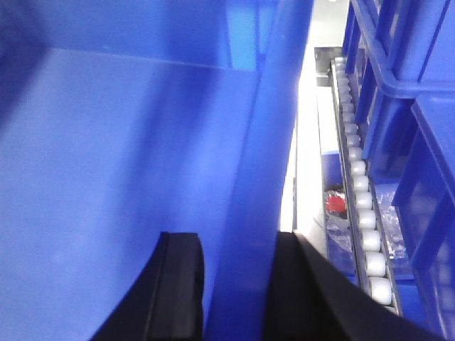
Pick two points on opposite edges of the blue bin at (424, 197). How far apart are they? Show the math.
True size ~ 23.5 cm
Endpoints: (424, 95), (424, 305)
Size in the image = 305 - 95 = 210 px
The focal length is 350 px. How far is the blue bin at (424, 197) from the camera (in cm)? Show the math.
Distance = focal length * true size / size in the image = 350 * 23.5 / 210 = 39.2 cm
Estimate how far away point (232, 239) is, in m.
0.102
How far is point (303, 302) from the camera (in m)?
0.084
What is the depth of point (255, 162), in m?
0.123
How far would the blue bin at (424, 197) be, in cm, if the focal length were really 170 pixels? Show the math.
Distance = focal length * true size / size in the image = 170 * 23.5 / 210 = 19.0 cm
